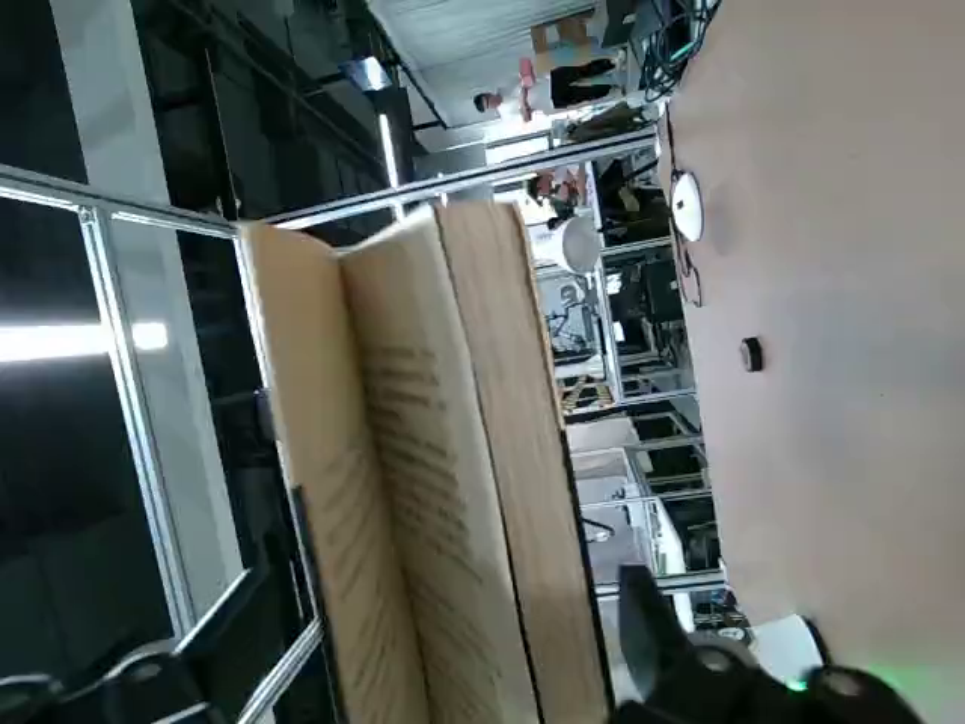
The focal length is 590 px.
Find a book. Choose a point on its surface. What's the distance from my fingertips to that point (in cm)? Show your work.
Where the fingertips would meet: at (452, 569), depth ≈ 15.6 cm
Book: at (416, 418), depth ≈ 16.8 cm
Ahead = object depth - fingertip depth = 16.8 - 15.6 = 1.2 cm
Right of the fingertips ≈ -1.1 cm
Down from the fingertips ≈ -3.9 cm
Distance = √(ahead² + right² + down²) = √(1.2² + (-1.1)² + (-3.9)²) = 4.2 cm
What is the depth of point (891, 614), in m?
0.631
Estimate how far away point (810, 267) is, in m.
0.694
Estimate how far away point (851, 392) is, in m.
0.640
